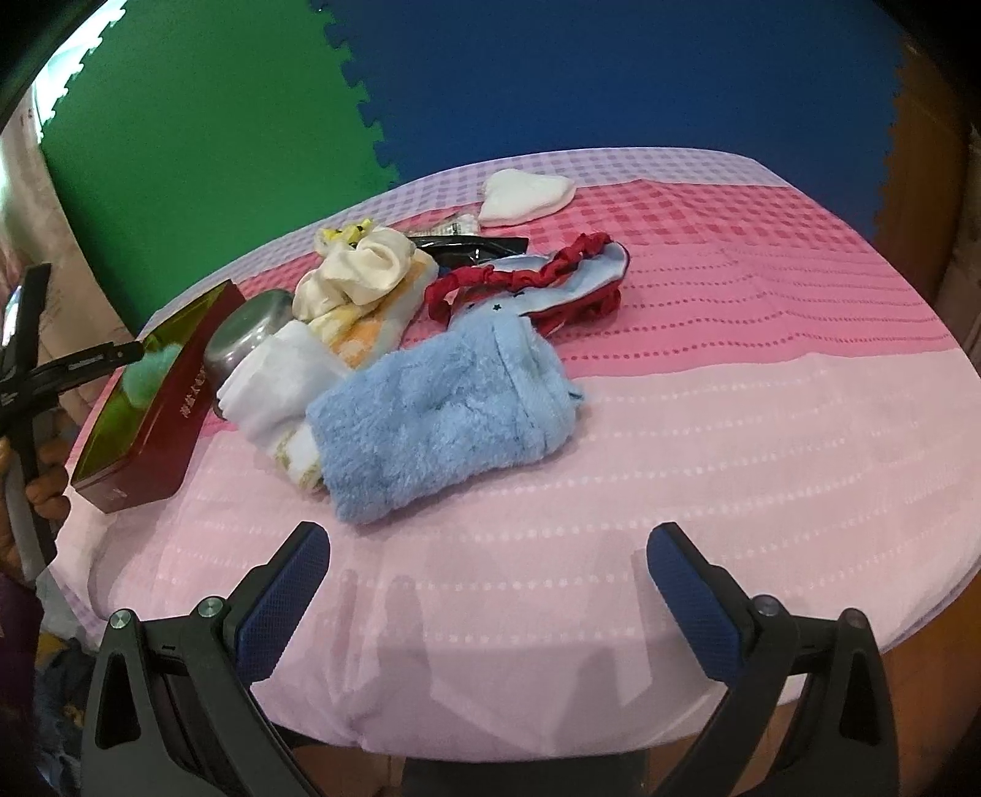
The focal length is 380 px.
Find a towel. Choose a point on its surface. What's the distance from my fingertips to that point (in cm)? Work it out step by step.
Where the fingertips would meet: pixel (490, 519), depth ≈ 12.9 cm
Towel: pixel (482, 396), depth ≈ 15.4 cm
Ahead = object depth - fingertip depth = 15.4 - 12.9 = 2.5 cm
Right of the fingertips ≈ -0.3 cm
Down from the fingertips ≈ -4.4 cm
Straight-line distance = sqrt(ahead^2 + right^2 + down^2) = sqrt(2.5^2 + (-0.3)^2 + (-4.4)^2) = 5.1 cm
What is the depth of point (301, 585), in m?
0.087
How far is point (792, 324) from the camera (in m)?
0.169
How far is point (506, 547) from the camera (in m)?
0.141
